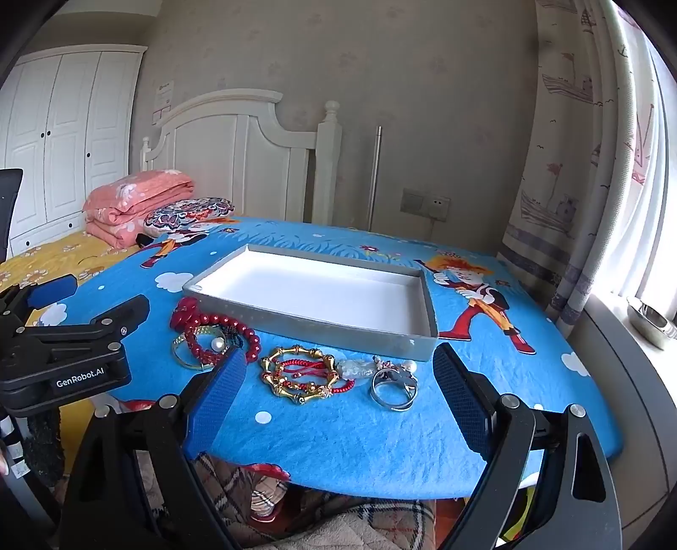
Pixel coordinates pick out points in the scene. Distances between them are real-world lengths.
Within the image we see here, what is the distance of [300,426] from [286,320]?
10.9 centimetres

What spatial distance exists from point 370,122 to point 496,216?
1.868 ft

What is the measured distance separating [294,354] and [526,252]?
0.60 meters

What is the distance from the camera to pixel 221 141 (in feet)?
3.44

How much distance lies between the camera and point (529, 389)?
0.681ft

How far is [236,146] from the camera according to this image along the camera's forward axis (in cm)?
102.9

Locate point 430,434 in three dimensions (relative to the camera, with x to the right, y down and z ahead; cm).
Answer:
(7.2, 12.2, 17.2)

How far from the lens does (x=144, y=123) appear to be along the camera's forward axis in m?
1.30

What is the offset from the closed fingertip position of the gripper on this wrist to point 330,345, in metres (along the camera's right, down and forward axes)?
(-0.012, 0.030, 0.132)

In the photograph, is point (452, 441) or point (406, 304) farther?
point (406, 304)

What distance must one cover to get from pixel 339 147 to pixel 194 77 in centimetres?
112.7

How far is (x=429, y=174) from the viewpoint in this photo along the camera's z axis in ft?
2.74

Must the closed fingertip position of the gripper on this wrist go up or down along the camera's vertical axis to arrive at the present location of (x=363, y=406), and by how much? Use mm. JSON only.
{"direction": "down", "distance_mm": 68}

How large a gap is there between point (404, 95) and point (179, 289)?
0.92 m

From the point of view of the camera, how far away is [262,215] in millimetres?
1107

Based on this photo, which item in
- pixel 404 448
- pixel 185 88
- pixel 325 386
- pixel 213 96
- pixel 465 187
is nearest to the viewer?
pixel 404 448

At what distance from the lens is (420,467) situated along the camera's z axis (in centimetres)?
14.5

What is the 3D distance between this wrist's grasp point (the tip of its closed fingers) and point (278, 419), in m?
0.10

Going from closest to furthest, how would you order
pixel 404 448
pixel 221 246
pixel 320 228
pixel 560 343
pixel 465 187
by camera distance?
pixel 404 448 → pixel 560 343 → pixel 221 246 → pixel 320 228 → pixel 465 187

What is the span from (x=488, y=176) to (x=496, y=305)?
61.0 centimetres

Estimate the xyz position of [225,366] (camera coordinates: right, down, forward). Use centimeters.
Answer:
(-4.5, 3.4, 9.1)

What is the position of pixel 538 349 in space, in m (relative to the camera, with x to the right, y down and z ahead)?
(0.266, 0.094, 0.269)

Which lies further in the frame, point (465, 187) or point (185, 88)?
point (185, 88)

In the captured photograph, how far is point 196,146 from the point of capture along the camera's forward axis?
3.661 feet

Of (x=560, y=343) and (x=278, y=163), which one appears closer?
(x=560, y=343)

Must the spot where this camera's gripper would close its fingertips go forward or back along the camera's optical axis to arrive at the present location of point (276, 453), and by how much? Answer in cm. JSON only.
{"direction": "forward", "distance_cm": 2.1}

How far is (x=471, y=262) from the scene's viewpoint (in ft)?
1.82
